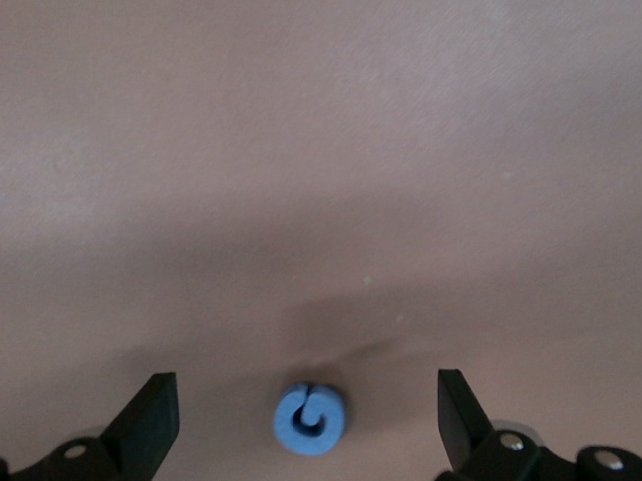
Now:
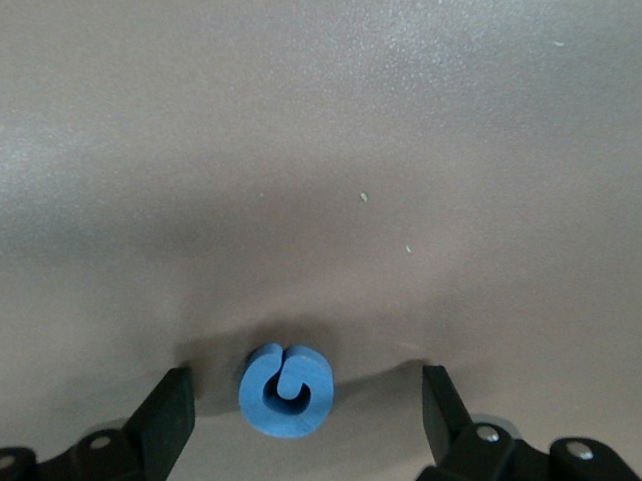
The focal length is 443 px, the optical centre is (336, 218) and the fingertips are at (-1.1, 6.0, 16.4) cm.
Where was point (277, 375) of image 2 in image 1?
[302, 407]
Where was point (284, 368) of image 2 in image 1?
[307, 402]
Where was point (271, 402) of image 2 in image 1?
[297, 427]
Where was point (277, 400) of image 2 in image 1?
[301, 426]
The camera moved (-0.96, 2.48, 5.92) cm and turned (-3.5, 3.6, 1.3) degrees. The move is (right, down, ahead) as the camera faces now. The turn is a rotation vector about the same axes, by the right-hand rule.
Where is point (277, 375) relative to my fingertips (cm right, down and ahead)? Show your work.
Same point in image 1: (302, 407)
Lens distortion: small
With the camera's turn undone = (302, 407) rotated by (3.5, -3.6, -1.3) degrees = (279, 378)
Disparity in y = 378 - 375 = 3 px, too small to triangulate
Estimated depth ≈ 14.5 cm
Right of the camera = (x - centre x) * depth / focal length = (277 - 336) * 14.5 / 443 = -1.9 cm
Down from the camera = (y - centre y) * depth / focal length = (375 - 218) * 14.5 / 443 = 5.1 cm
From the fingertips = (right, down, depth) - fingertips = (-1.9, 5.1, 14.5) - (-1.1, 6.0, 16.4) = (-0.8, -0.9, -1.9) cm
If I closed now, would that point be between the fingertips? maybe
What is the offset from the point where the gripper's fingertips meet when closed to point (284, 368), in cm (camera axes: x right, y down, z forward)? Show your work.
Same point in image 1: (307, 402)
Lens distortion: small, but the parallax is too slight for a reliable depth
Estimated depth ≈ 14.0 cm
Right of the camera = (x - centre x) * depth / focal length = (284 - 336) * 14.0 / 443 = -1.6 cm
Down from the camera = (y - centre y) * depth / focal length = (368 - 218) * 14.0 / 443 = 4.7 cm
From the fingertips = (right, down, depth) - fingertips = (-1.6, 4.7, 14.0) - (-1.1, 6.0, 16.4) = (-0.5, -1.3, -2.4) cm
If I closed now, would that point be between the fingertips? maybe
